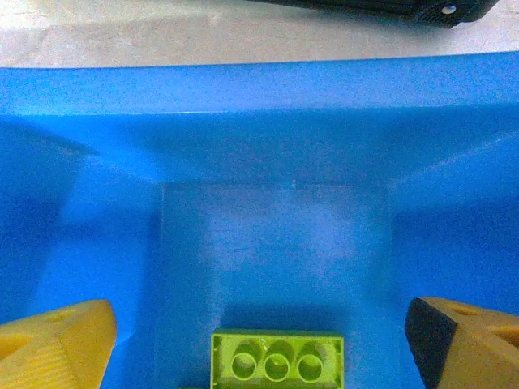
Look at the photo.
**Question:** How much more forward travel do the fingers need to be level with the blue bin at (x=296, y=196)? Roughly is fine.
**Answer:** Roughly 81 mm.

**Question:** Are you pointing at the blue bin closely enough that the miss is under 9 mm? (Y/N)
**Answer:** N.

